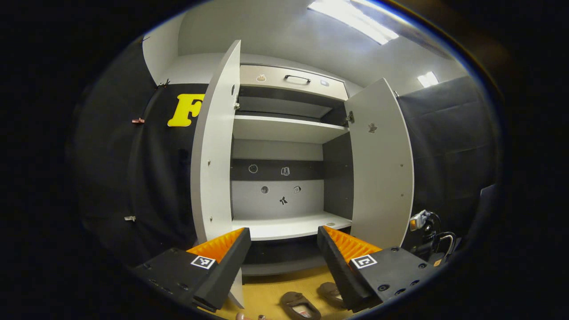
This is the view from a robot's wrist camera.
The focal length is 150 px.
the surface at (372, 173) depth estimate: 41cm.
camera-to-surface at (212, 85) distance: 17cm.
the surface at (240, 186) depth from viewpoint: 66cm.
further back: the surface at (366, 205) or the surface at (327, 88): The surface at (327, 88).
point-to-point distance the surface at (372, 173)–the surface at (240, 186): 57cm.
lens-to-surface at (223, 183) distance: 31cm.
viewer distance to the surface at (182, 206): 66cm.
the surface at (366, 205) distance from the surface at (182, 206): 95cm.
